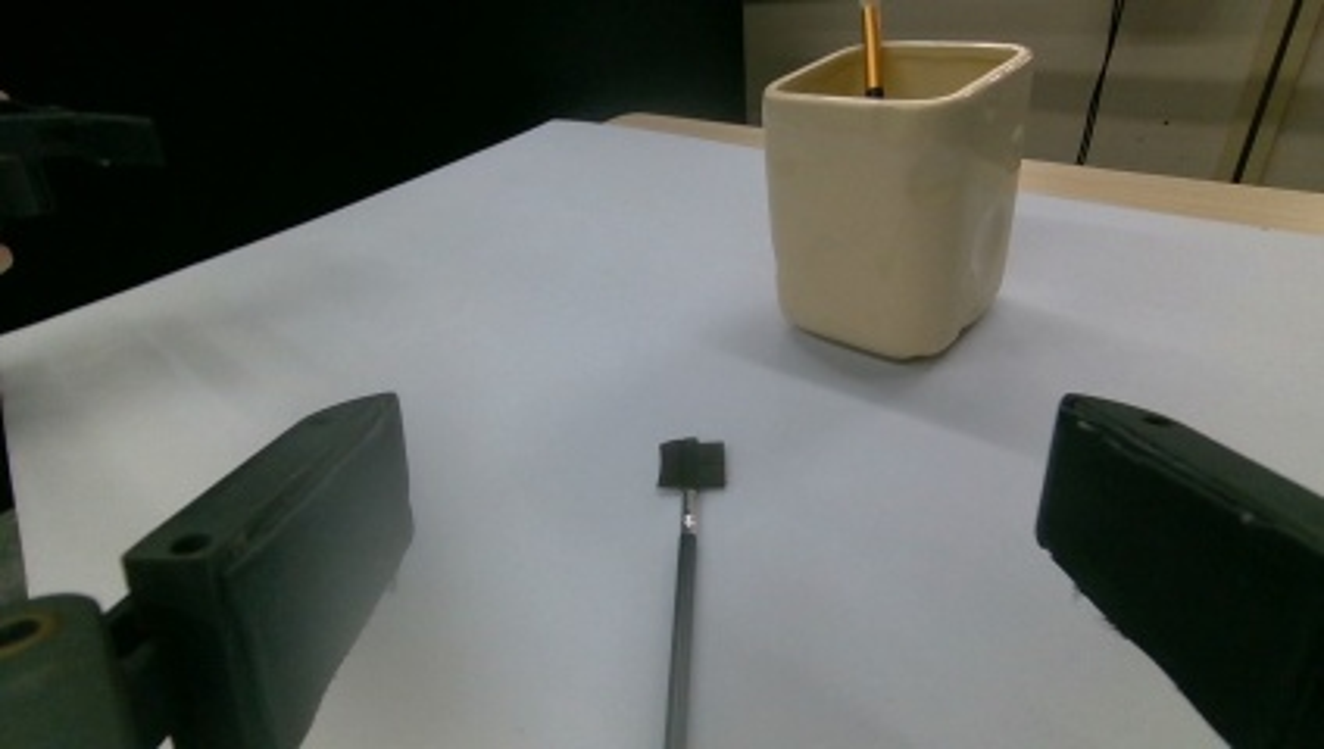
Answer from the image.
### Camera distance of the cup?
23.7 centimeters

### How long is the cup please?
13.7 centimeters

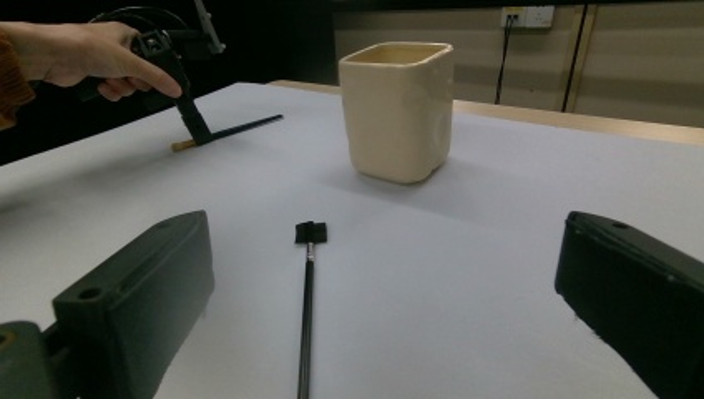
### Camera distance of the cream square cup?
27.7 centimeters

### How long is the cream square cup please?
13.7 centimeters

